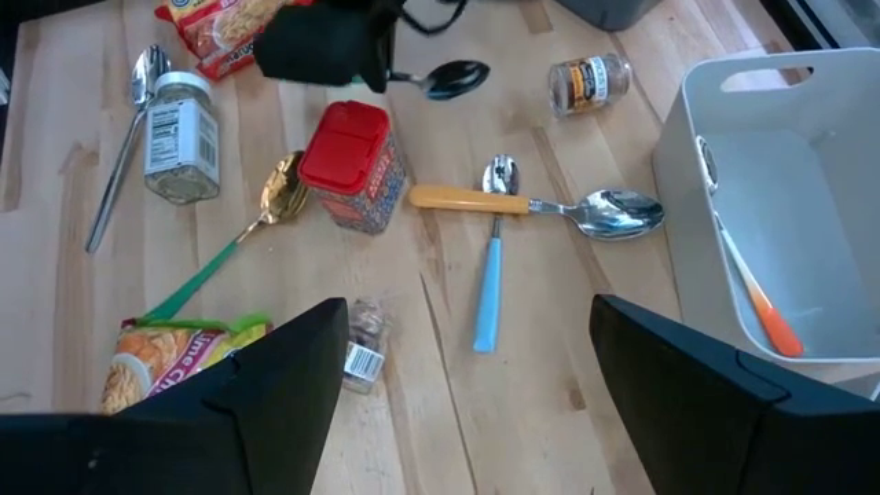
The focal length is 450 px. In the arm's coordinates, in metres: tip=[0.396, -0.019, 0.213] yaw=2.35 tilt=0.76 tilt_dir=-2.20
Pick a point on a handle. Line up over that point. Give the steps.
Handle: at (429, 197)
Going straight down, the gripper lands at: (501, 392)
Error right in the picture ≈ -0.049 m
Error up in the picture ≈ 0.147 m
Picture right, in the arm's axes = (cos(yaw), sin(yaw)) = (cos(2.35), sin(2.35)) = (-0.703, 0.711)
Picture up, in the arm's axes = (-sin(yaw), cos(yaw)) = (-0.711, -0.703)
Move = error right × picture right + error up × picture up = -0.049 × (-0.703, 0.711) + 0.147 × (-0.711, -0.703) = (-0.070, -0.138) m
New position = tip + move = (0.396, -0.019) + (-0.070, -0.138) = (0.326, -0.157) m
Distance to move = √((-0.070)² + (-0.138)²) = 0.155 m
Lined up already (within 0.02 m)? 0.155 ≥ 0.02, so no
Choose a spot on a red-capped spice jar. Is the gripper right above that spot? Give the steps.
Red-capped spice jar: at (352, 173)
Going straight down, the gripper lands at: (501, 392)
Error right in the picture ≈ -0.086 m
Error up in the picture ≈ 0.127 m
Picture right, in the arm's axes = (cos(yaw), sin(yaw)) = (cos(2.35), sin(2.35)) = (-0.703, 0.711)
Picture up, in the arm's axes = (-sin(yaw), cos(yaw)) = (-0.711, -0.703)
Move = error right × picture right + error up × picture up = -0.086 × (-0.703, 0.711) + 0.127 × (-0.711, -0.703) = (-0.030, -0.150) m
New position = tip + move = (0.396, -0.019) + (-0.030, -0.150) = (0.366, -0.169) m
Distance to move = √((-0.030)² + (-0.150)²) = 0.153 m
Lined up (within 0.02 m)? 0.153 ≥ 0.02, so no
